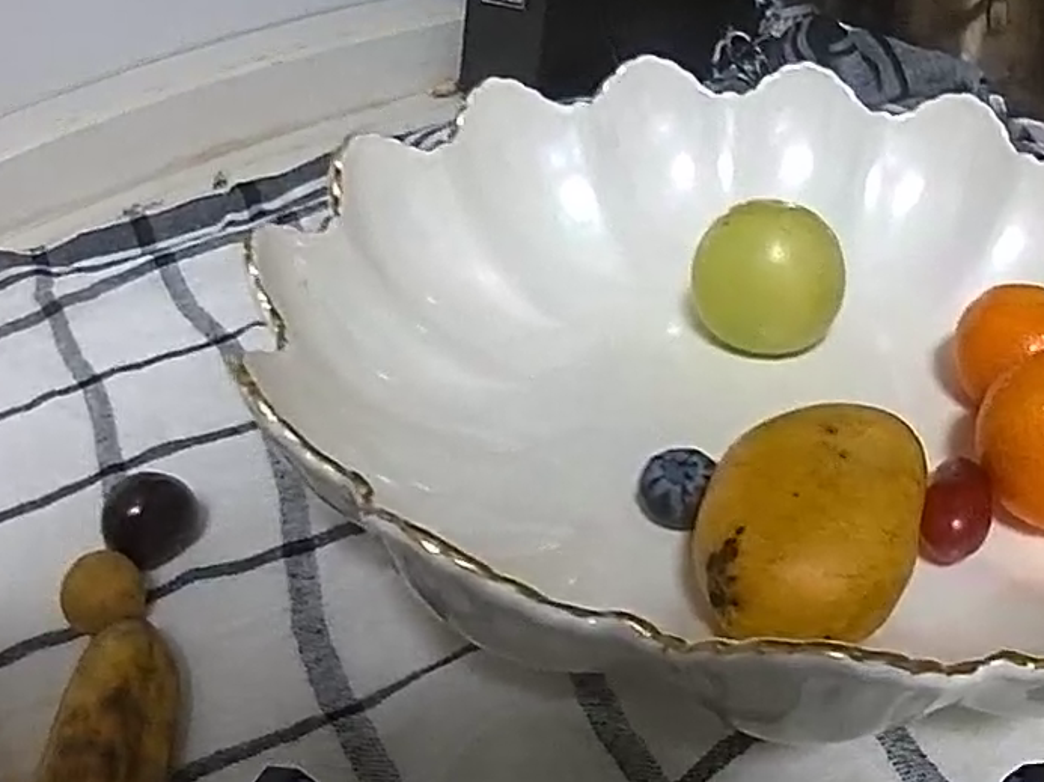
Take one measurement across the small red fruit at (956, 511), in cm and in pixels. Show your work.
Actual size ≈ 2.6 cm
Edge pixels: (956, 458), (956, 564)
Apparent size = 564 − 458 = 106 px
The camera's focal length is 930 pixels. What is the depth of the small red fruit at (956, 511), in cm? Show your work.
Distance = focal length × actual size / apparent size = 930 × 2.6 / 106 = 22.8 cm
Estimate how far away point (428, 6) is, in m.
0.483
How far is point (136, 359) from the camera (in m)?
0.300
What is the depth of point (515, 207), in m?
0.301
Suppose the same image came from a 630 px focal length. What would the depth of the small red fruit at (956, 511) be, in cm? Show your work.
Distance = focal length × actual size / apparent size = 630 × 2.6 / 106 = 15.5 cm
